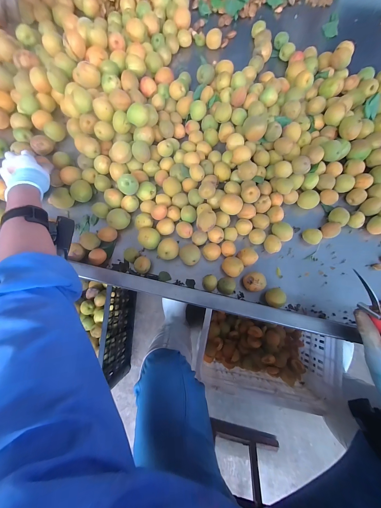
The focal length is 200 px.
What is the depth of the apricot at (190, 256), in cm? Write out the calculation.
Edge pixels: (190, 243), (190, 266)
Real size ≈ 4.7 cm
Size in the image = 266 - 243 = 23 px
Depth = focal length × real size / size in the image = 200 × 4.7 / 23 = 40.9 cm
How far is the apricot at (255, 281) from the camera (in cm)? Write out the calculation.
Edge pixels: (242, 282), (266, 282)
Real size ≈ 5.0 cm
Size in the image = 266 - 242 = 24 px
Depth = focal length × real size / size in the image = 200 × 5.0 / 24 = 41.7 cm
